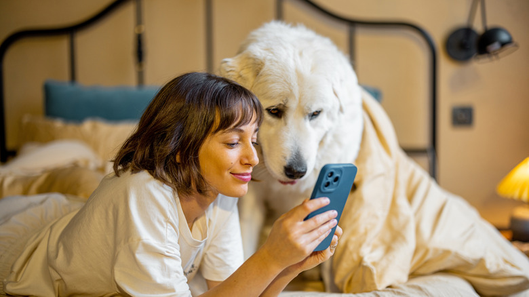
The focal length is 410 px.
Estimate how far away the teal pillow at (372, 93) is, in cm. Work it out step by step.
Opposite edges: (361, 85), (381, 102)
Actual span: about 13.9 cm
Apparent span = sqrt((381 - 361)^2 + (102 - 85)^2) = 26 px
Depth = focal length * actual span / apparent span = 410 * 13.9 / 26 = 219.2 cm
